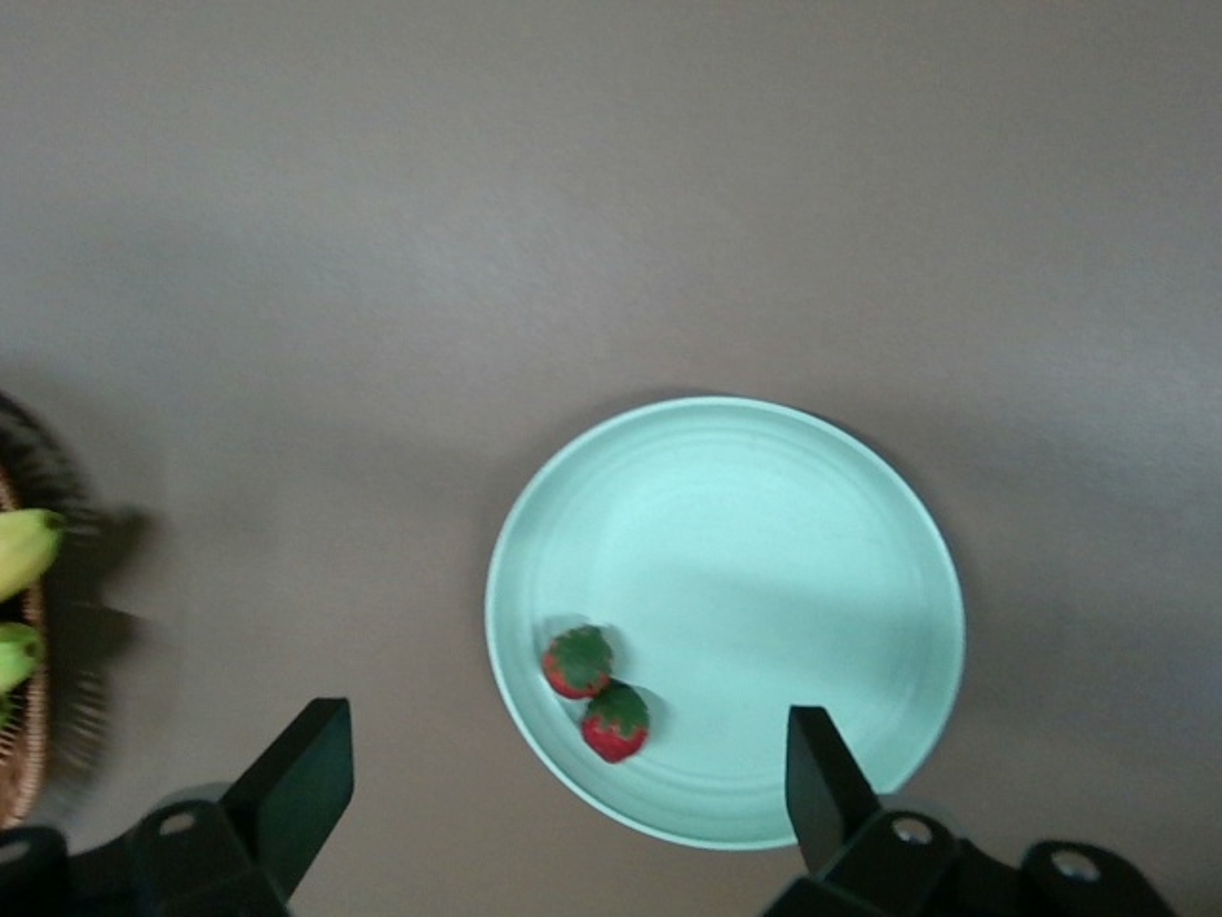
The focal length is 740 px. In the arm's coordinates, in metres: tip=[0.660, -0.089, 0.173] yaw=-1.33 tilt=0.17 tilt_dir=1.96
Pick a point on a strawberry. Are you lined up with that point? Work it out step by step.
Strawberry: at (579, 654)
Going straight down, the gripper lands at: (657, 562)
Error right in the image ≈ -0.033 m
Error up in the image ≈ -0.036 m
Image right, in the arm's axes = (cos(yaw), sin(yaw)) = (cos(-1.33), sin(-1.33)) = (0.238, -0.971)
Image up, in the arm's axes = (-sin(yaw), cos(yaw)) = (0.971, 0.238)
Move = error right · image right + error up · image up = -0.033 · (0.238, -0.971) + (-0.036) · (0.971, 0.238) = (-0.043, 0.023) m
Goal = tip + move = (0.660, -0.089) + (-0.043, 0.023) = (0.617, -0.066) m
Distance to move = √((-0.043)² + 0.023²) = 0.049 m
Lined up (within 0.02 m)? 0.049 ≥ 0.02, so no
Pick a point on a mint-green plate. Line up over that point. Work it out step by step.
Mint-green plate: at (760, 572)
Going straight down, the gripper lands at: (657, 562)
Error right in the image ≈ 0.046 m
Error up in the image ≈ -0.003 m
Image right, in the arm's axes = (cos(yaw), sin(yaw)) = (cos(-1.33), sin(-1.33)) = (0.238, -0.971)
Image up, in the arm's axes = (-sin(yaw), cos(yaw)) = (0.971, 0.238)
Move = error right · image right + error up · image up = 0.046 · (0.238, -0.971) + (-0.003) · (0.971, 0.238) = (0.008, -0.045) m
Goal = tip + move = (0.660, -0.089) + (0.008, -0.045) = (0.668, -0.134) m
Distance to move = √(0.008² + (-0.045)²) = 0.046 m
Lined up before the move (within 0.02 m)? 0.046 ≥ 0.02, so no
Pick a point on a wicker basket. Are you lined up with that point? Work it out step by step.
Wicker basket: at (20, 610)
Going straight down, the gripper lands at: (657, 562)
Error right in the image ≈ -0.318 m
Error up in the image ≈ -0.025 m
Image right, in the arm's axes = (cos(yaw), sin(yaw)) = (cos(-1.33), sin(-1.33)) = (0.238, -0.971)
Image up, in the arm's axes = (-sin(yaw), cos(yaw)) = (0.971, 0.238)
Move = error right · image right + error up · image up = -0.318 · (0.238, -0.971) + (-0.025) · (0.971, 0.238) = (-0.100, 0.303) m
Goal = tip + move = (0.660, -0.089) + (-0.100, 0.303) = (0.560, 0.214) m
Distance to move = √((-0.100)² + 0.303²) = 0.319 m
Lined up (within 0.02 m)? 0.319 ≥ 0.02, so no
